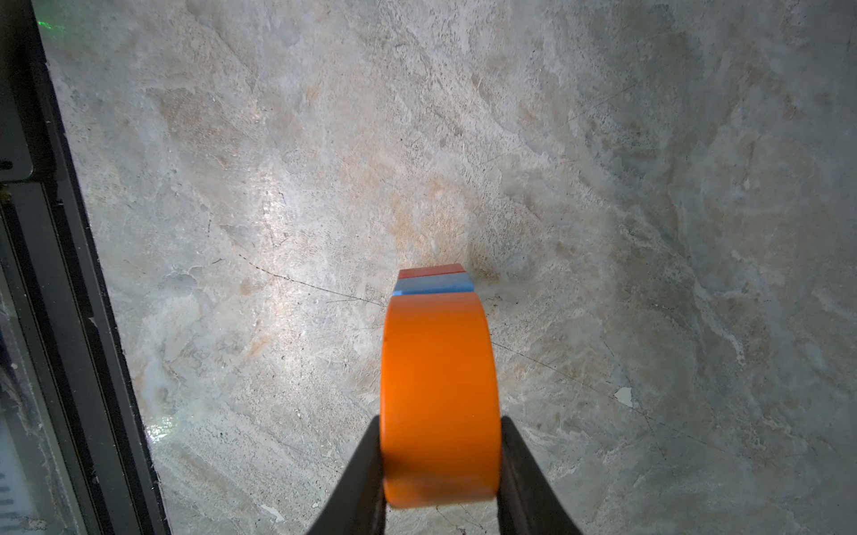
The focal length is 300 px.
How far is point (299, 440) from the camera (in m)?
0.247
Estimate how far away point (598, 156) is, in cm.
22.9
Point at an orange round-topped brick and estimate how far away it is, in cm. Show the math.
Pixel: (438, 376)
Opposite edges: (381, 402), (497, 396)
Span in the image = √((497 - 381)² + (402 - 396)²) = 116 px
Real span ≈ 3.1 cm
Depth = focal length × real span / span in the image = 300 × 3.1 / 116 = 8.0 cm
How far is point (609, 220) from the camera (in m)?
0.238
